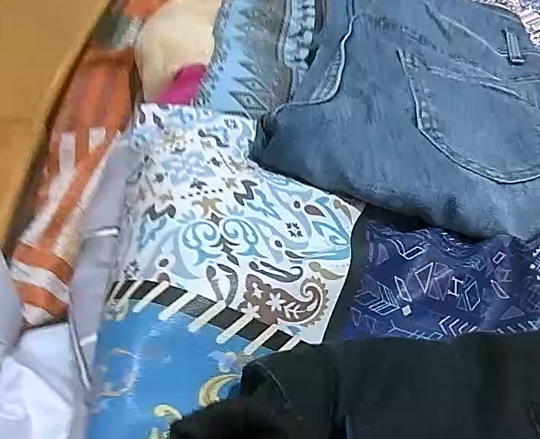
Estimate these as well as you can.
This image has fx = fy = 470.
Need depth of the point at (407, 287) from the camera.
18.4 centimetres
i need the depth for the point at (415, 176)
22.6 centimetres
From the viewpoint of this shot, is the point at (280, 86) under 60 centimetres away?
yep
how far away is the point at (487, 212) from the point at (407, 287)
8.1 centimetres
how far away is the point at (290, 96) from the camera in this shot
28.1 centimetres
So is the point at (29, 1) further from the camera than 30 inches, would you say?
nope
